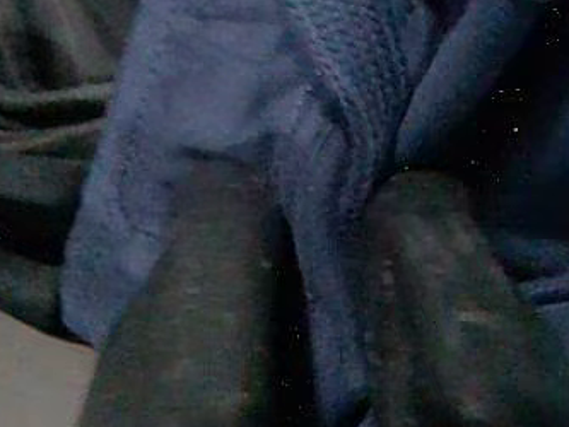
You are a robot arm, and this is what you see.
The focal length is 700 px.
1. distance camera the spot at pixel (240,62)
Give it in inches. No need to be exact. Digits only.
3
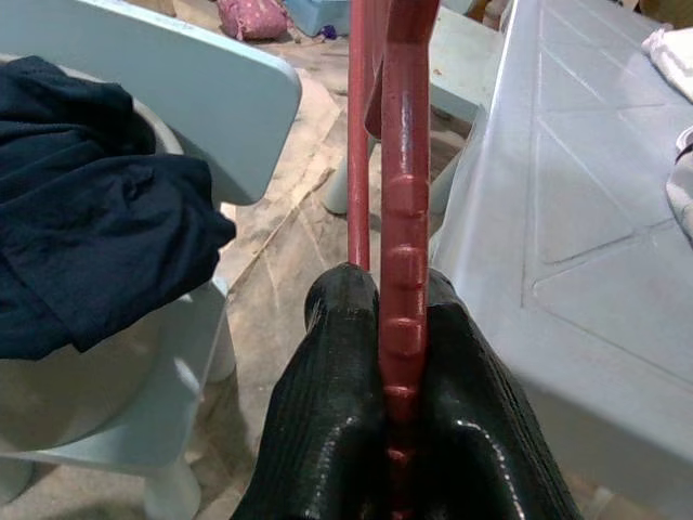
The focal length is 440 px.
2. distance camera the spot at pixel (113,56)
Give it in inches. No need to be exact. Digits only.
17
